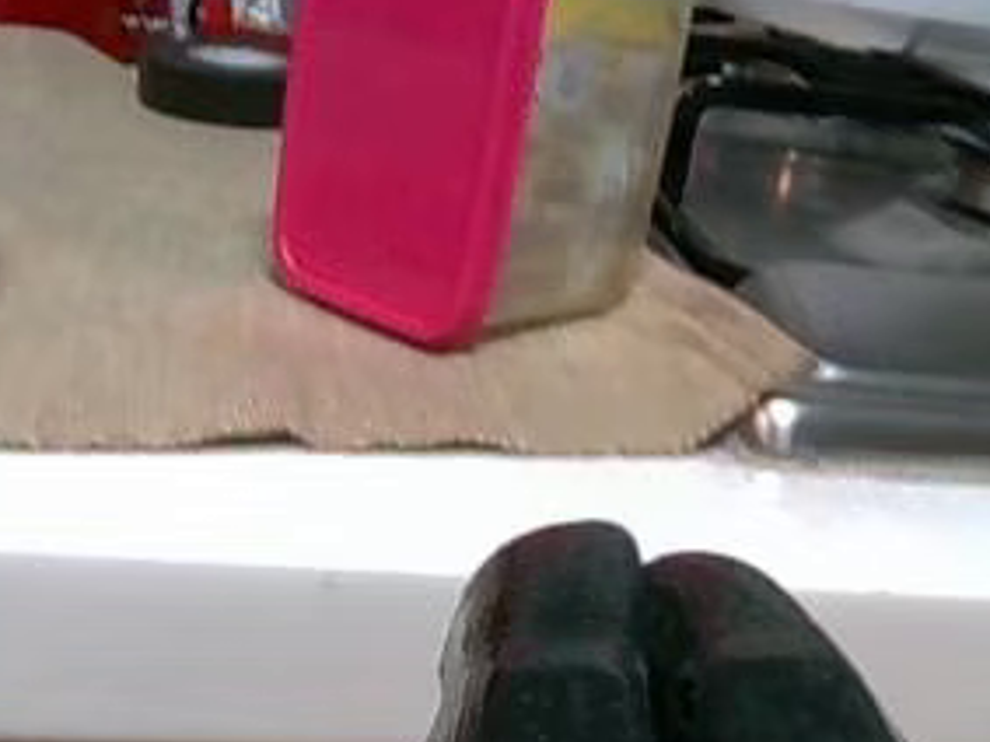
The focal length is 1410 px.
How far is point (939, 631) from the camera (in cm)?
24.0
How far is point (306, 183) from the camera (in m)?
0.31
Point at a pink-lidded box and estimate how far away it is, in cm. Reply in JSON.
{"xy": [491, 47], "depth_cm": 27.6}
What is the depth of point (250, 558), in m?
0.22
